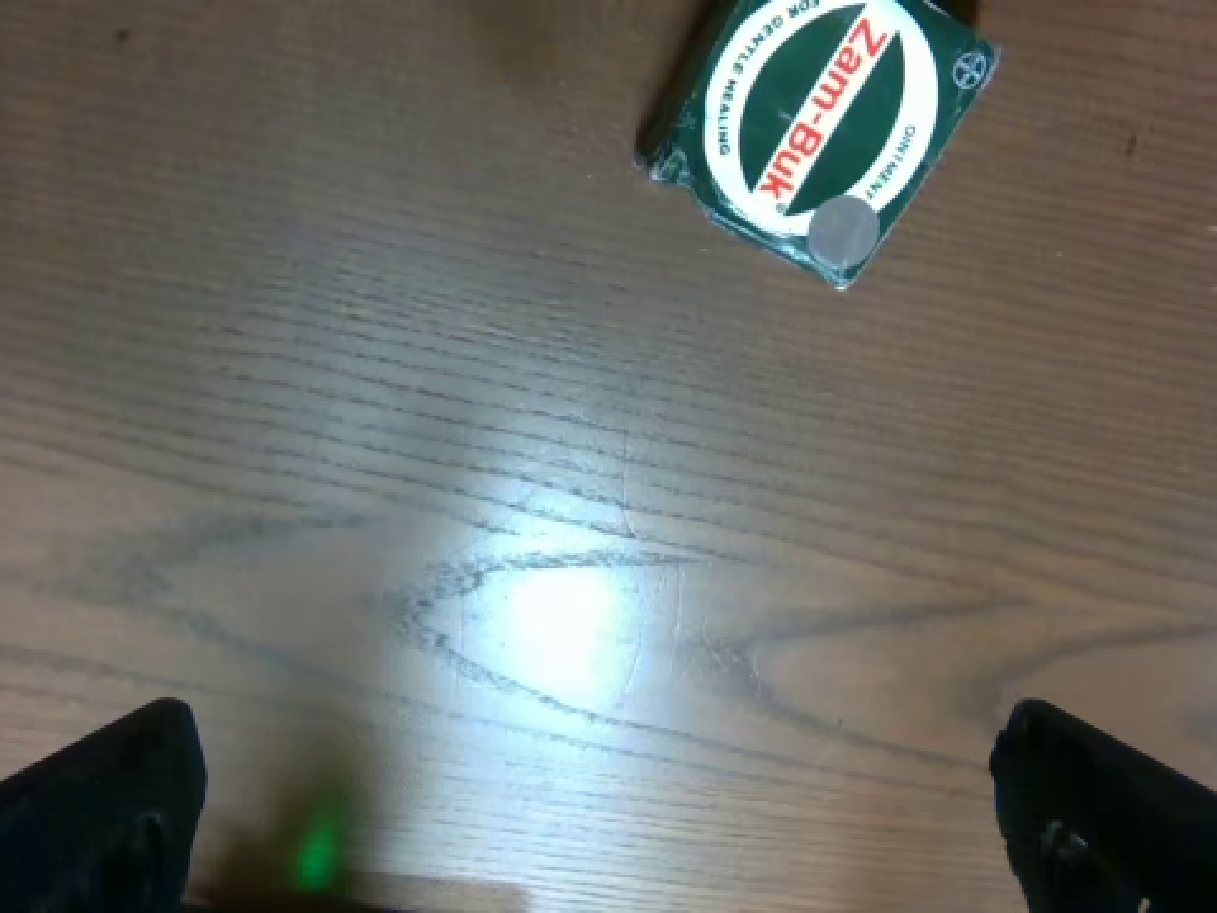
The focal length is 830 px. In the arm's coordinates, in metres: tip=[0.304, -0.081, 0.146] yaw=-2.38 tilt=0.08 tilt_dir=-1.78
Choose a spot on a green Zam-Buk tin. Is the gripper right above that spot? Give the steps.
Green Zam-Buk tin: pixel (830, 87)
Where the gripper would land: (556, 355)
Error right in the picture ~ 0.062 m
Error up in the picture ~ 0.072 m
Picture right, in the arm's axes = (cos(yaw), sin(yaw)) = (cos(-2.38), sin(-2.38)) = (-0.724, -0.690)
Picture up, in the arm's axes = (-sin(yaw), cos(yaw)) = (0.690, -0.724)
Move = error right * picture right + error up * picture up = 0.062 * (-0.724, -0.690) + 0.072 * (0.690, -0.724) = (0.005, -0.095) m
Goal = tip + move = (0.304, -0.081) + (0.005, -0.095) = (0.309, -0.176) m
Distance to move = sqrt(0.005**2 + (-0.095)**2) = 0.095 m
Lined up (within 0.02 m)? 0.095 >= 0.02, so no
